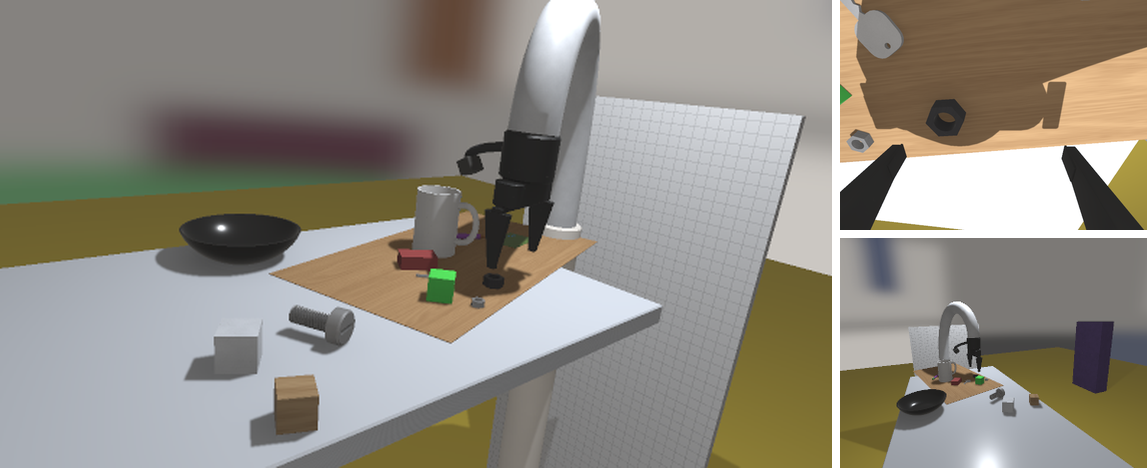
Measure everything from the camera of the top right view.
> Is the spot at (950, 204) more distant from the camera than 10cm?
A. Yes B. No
A.
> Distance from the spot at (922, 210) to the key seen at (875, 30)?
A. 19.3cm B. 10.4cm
A.
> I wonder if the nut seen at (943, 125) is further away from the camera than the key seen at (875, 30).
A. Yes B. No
A.
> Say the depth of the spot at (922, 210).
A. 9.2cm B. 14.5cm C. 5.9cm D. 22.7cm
D.
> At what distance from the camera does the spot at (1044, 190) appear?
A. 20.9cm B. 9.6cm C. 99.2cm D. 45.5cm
A.
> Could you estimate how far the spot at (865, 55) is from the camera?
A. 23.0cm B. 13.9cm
B.
